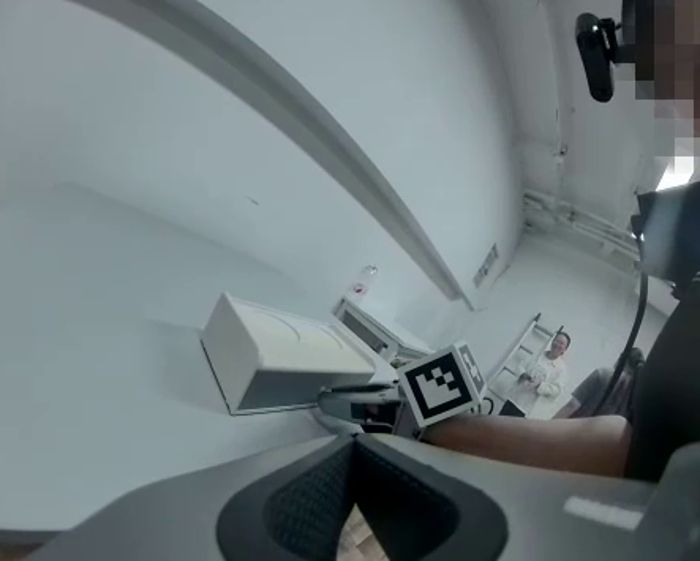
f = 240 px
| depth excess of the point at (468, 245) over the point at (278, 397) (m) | 2.08 |
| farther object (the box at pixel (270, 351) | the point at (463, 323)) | point at (463, 323) |
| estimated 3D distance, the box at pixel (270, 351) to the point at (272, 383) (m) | 0.04 |
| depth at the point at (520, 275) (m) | 3.27 |
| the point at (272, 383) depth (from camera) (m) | 0.23 |
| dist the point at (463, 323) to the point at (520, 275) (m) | 1.19 |
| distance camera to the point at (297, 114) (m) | 1.02 |
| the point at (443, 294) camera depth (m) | 2.81 |
